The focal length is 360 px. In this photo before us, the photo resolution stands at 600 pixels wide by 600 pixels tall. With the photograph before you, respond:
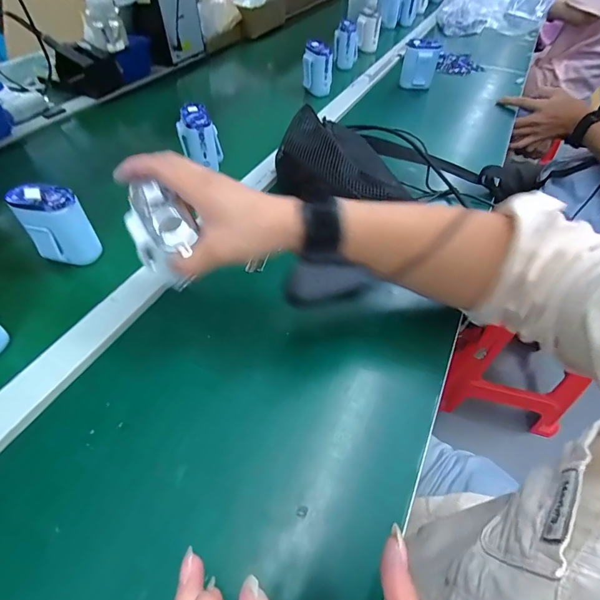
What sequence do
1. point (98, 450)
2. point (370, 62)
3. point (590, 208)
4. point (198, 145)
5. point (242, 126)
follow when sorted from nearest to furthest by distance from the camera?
point (98, 450) < point (198, 145) < point (590, 208) < point (370, 62) < point (242, 126)

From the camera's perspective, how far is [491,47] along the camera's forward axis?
1.073 m

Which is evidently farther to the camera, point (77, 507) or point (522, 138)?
point (522, 138)

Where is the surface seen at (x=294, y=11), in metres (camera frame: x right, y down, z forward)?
(-0.017, -0.937, 1.176)

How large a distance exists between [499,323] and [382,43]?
1143mm

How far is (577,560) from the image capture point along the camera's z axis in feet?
0.585

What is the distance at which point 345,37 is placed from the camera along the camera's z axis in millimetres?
814

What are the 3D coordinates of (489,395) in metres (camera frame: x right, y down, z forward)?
(0.530, 0.266, 1.013)

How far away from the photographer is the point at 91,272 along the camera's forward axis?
430 millimetres

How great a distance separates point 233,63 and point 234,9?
0.124 meters

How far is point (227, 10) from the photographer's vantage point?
88.8cm

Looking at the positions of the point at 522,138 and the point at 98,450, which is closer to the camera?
the point at 98,450

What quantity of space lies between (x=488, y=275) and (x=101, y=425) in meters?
0.342

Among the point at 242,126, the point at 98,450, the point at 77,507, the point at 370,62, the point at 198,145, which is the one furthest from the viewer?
the point at 242,126

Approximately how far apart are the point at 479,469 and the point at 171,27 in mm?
1009

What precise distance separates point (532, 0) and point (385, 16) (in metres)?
0.401

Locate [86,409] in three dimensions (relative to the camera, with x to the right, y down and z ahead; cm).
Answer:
(-17.8, 9.1, 30.2)

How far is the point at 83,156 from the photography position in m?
0.732

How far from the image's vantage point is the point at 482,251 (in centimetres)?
30.0

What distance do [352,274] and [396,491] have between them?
169 millimetres

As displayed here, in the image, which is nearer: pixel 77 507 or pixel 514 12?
pixel 77 507

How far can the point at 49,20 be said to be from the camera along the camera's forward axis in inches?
46.66

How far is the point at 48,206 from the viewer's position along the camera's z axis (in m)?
0.365
